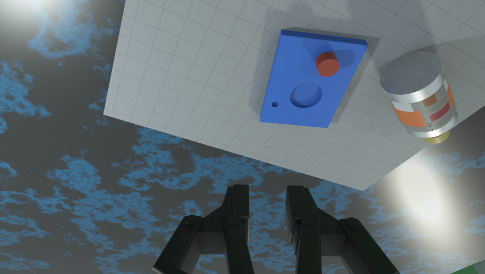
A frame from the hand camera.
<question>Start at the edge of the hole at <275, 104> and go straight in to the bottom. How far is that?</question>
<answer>Approx. 4 millimetres</answer>
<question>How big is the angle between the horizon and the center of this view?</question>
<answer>Approx. 42 deg</answer>
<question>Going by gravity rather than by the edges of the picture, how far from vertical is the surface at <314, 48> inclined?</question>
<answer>Approx. 90 deg</answer>
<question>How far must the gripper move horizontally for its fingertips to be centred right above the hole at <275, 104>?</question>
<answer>Approx. 132 millimetres</answer>
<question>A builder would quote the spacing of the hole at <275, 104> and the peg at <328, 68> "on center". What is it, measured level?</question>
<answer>Approx. 79 millimetres</answer>
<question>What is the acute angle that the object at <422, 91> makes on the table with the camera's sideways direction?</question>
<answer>Approx. 53 deg</answer>
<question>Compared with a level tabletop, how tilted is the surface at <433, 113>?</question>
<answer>Approx. 6 deg</answer>
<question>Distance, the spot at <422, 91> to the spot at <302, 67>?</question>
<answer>Approx. 120 millimetres</answer>
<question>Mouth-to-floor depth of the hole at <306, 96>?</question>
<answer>Approx. 5 millimetres</answer>
